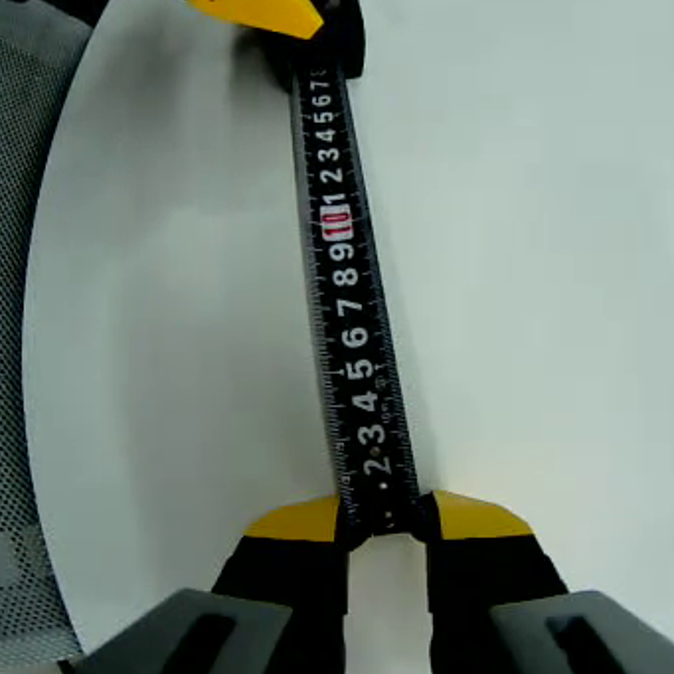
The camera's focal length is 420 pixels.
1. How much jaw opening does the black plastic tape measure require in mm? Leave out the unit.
21
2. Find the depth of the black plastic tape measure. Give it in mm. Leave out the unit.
115
